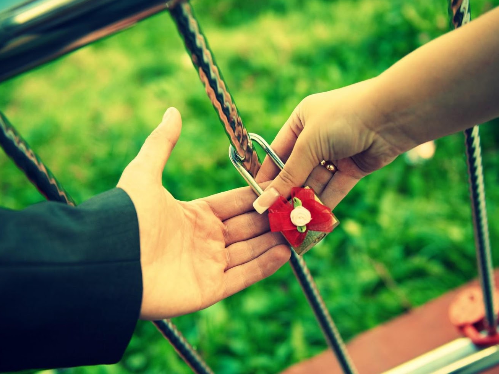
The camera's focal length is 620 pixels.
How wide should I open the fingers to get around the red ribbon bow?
approximately 4.8 cm
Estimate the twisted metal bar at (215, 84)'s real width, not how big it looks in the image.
approximately 1.2 cm
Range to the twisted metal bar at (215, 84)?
approximately 37.7 cm
